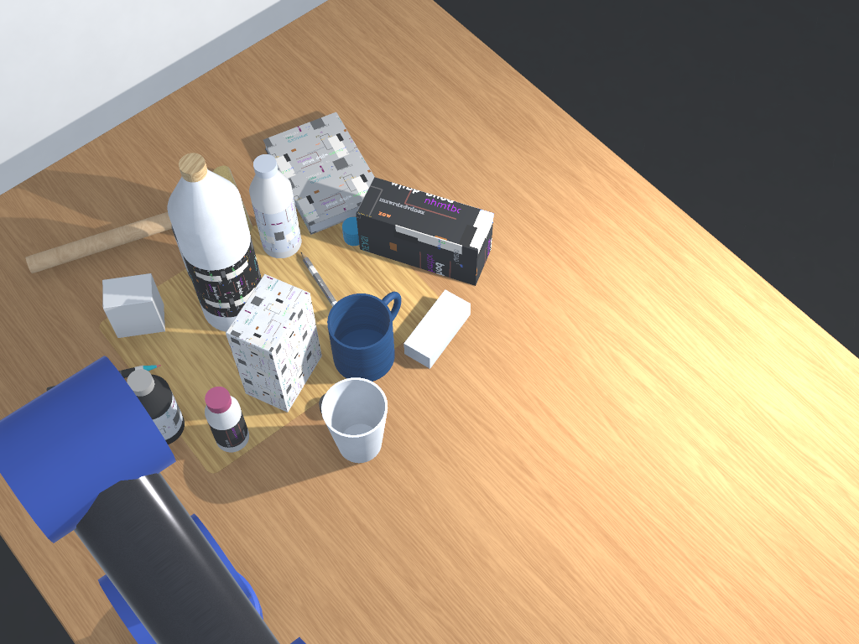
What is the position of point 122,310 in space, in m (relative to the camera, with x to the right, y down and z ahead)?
(-0.400, -0.015, 1.463)

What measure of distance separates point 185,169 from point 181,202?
0.050m

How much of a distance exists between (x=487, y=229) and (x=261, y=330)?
1.156 ft

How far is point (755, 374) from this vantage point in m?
1.485

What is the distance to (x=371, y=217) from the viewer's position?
1.509m

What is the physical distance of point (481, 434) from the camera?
1445 millimetres

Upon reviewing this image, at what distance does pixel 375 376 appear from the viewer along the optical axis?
147.4cm

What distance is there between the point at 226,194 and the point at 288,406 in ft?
0.972

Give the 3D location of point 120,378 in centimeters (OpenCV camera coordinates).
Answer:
(-25.1, 4.6, 91.3)

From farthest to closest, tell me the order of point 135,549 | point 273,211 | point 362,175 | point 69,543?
point 362,175 > point 273,211 > point 69,543 > point 135,549

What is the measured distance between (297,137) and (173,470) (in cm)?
53.6

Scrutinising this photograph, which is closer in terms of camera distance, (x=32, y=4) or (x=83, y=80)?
(x=32, y=4)

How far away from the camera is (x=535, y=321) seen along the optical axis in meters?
1.528

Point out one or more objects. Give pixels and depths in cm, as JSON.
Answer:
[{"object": "cap", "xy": [351, 231], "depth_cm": 157.1}]

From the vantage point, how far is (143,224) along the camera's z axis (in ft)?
5.193

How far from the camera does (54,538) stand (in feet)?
2.997

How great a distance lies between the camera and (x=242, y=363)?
139.2 cm

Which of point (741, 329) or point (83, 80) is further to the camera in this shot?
point (83, 80)
